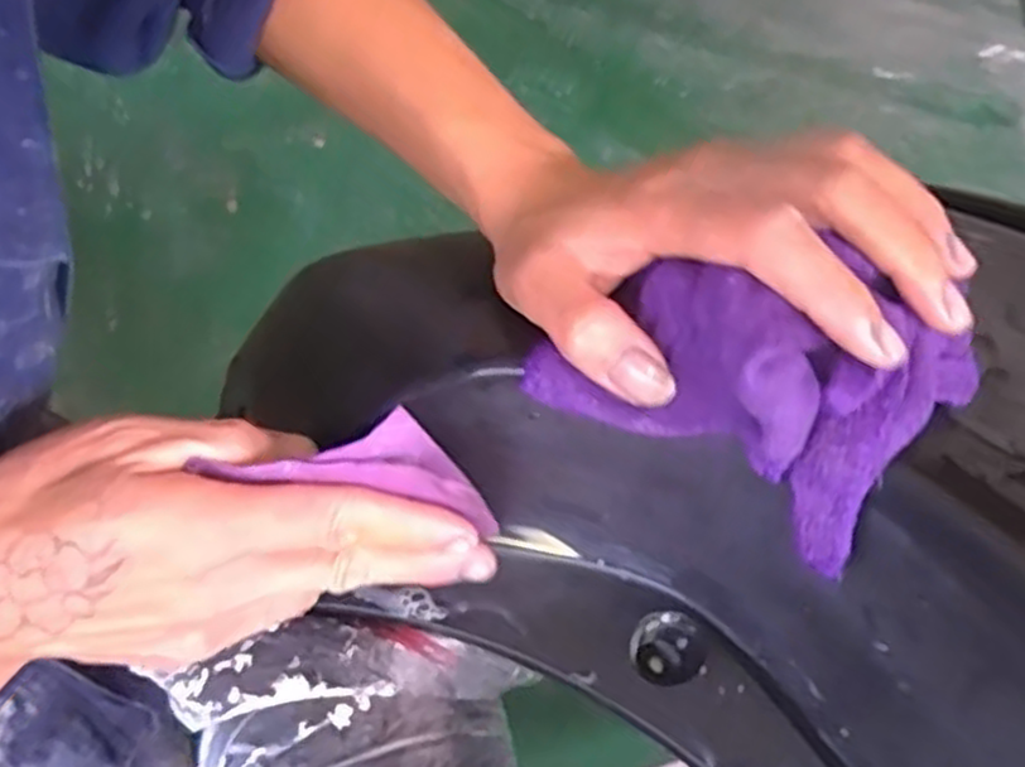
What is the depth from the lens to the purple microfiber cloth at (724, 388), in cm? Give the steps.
Opposite edges: (529, 355), (851, 553)
Actual size across the view ≈ 11.7 cm
Size in the image = √((851 − 529)² + (553 − 355)²) = 378 px
Focal length ≈ 870 px
Distance from the camera = focal length × actual size / size in the image = 870 × 11.7 / 378 = 26.9 cm
